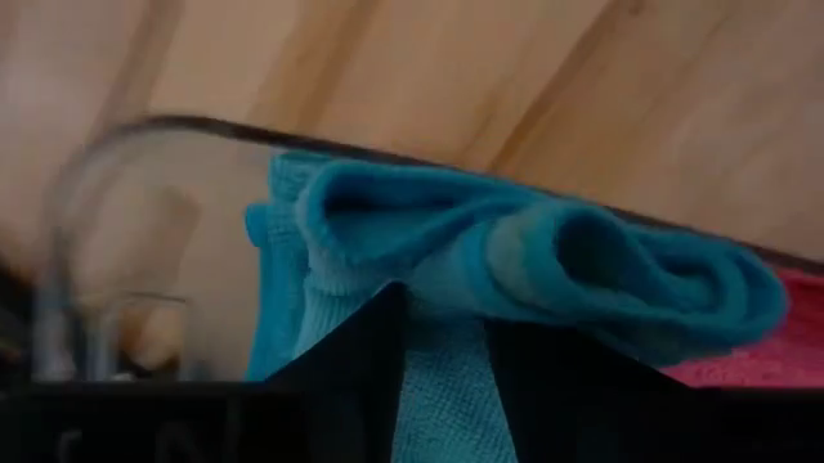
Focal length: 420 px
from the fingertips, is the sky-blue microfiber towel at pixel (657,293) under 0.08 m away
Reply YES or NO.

YES

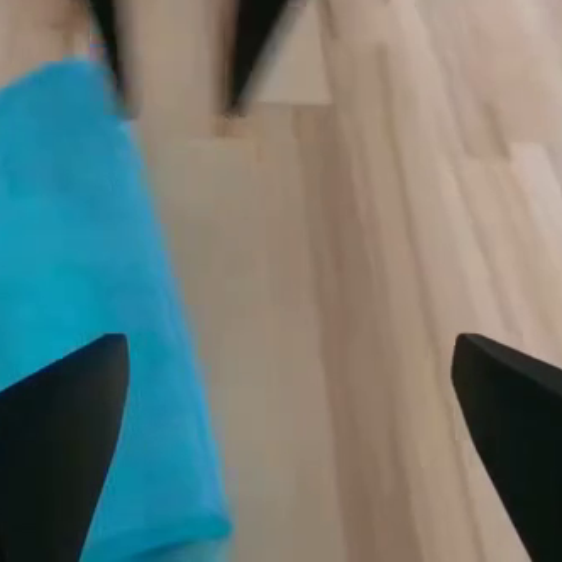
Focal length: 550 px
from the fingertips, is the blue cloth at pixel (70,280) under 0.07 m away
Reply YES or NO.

NO

